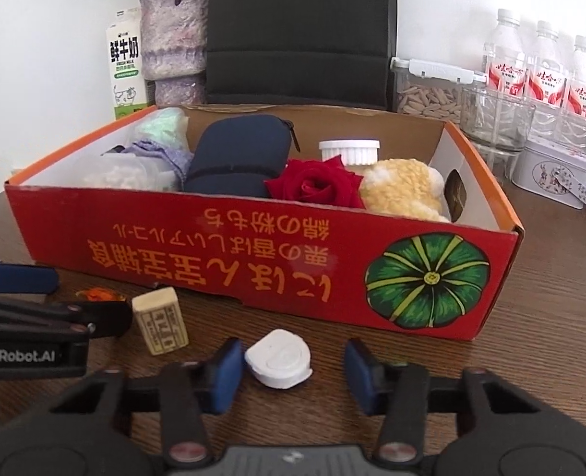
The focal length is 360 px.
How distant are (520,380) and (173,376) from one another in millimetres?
170

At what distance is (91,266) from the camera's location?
0.713 feet

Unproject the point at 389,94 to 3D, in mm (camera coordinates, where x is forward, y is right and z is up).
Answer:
(417, 122, 184)

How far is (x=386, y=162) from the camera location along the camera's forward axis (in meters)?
0.23

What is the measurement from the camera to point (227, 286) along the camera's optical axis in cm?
19.3

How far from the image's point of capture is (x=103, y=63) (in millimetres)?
654

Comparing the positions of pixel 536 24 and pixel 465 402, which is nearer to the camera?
pixel 465 402

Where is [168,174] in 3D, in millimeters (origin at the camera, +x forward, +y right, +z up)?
(236, -87, 45)

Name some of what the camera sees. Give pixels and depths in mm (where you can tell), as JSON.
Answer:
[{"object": "orange dried husk", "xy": [99, 293]}, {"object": "seed container", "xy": [430, 92], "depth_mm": 388}, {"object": "red cardboard box", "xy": [197, 253], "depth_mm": 184}, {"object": "beige block", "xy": [161, 322], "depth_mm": 161}, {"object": "small white case", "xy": [279, 361], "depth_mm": 154}, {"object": "glass", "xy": [495, 123]}]

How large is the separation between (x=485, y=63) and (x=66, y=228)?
1.661ft

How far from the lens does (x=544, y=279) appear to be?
8.80 inches

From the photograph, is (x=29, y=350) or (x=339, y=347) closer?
(x=29, y=350)

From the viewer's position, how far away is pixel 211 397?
0.288 ft

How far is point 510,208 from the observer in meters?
0.15

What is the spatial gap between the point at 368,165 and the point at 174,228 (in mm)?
129

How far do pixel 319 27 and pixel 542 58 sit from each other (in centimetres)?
31.1

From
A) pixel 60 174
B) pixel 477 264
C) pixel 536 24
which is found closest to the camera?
pixel 477 264

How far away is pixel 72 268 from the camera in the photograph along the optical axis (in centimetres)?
22.7
